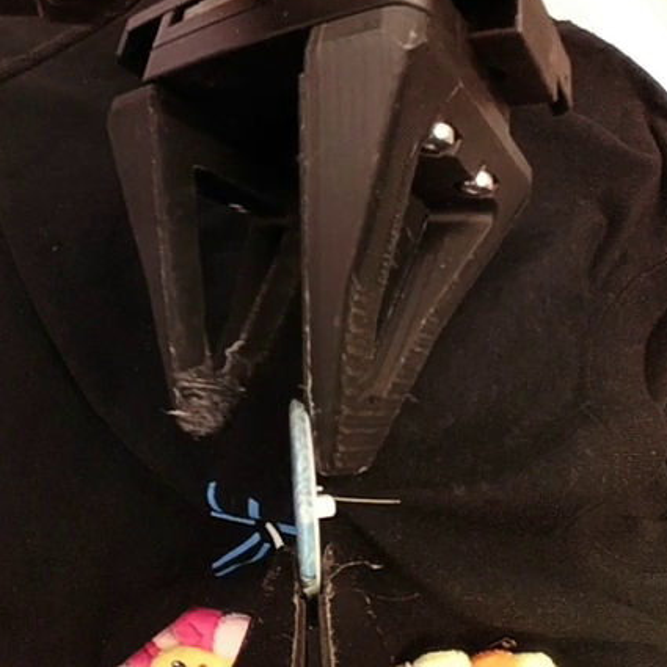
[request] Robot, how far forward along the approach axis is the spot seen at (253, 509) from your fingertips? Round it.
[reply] 3 in.
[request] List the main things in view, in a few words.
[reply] black gripper, black fabric, thin pale blue object, blue strips, colourful items
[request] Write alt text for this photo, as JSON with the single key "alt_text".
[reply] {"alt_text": "A black gripper reaches down to a thin pale blue object on black fabric, with colourful items along the bottom edge."}
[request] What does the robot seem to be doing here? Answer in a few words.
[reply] handling a small item on dark fabric
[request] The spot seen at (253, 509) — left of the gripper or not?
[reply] Yes.
